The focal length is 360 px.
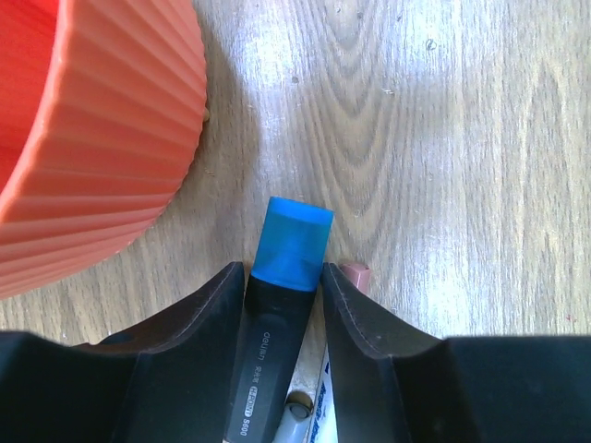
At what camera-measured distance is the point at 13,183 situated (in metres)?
0.061

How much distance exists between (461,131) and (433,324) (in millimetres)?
80

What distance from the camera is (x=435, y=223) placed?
0.149 metres

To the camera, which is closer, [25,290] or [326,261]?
[25,290]

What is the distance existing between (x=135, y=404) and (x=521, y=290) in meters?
0.150

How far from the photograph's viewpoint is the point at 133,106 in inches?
3.22

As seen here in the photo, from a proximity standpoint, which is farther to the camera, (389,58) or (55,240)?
(389,58)

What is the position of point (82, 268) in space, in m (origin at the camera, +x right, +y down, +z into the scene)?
(-0.069, 0.014, 0.115)

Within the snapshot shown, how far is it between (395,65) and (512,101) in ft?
0.159

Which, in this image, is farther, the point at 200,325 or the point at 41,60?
the point at 41,60

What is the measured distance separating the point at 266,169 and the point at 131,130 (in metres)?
0.073

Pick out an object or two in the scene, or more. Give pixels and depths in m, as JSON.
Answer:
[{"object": "pink-capped pen", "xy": [355, 270], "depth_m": 0.147}, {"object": "white pen", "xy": [318, 405], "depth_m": 0.155}, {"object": "blue cap", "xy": [294, 242], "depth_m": 0.138}, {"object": "orange cup", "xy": [92, 138], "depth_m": 0.073}]

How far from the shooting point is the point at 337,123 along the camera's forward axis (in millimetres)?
149

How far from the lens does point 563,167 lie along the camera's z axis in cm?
14.3

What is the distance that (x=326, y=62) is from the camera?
147 millimetres

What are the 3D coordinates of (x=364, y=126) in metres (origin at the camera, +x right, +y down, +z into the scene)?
(0.027, -0.041, 0.148)

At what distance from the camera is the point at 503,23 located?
14.0 centimetres

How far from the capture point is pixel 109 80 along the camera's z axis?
7.1 centimetres
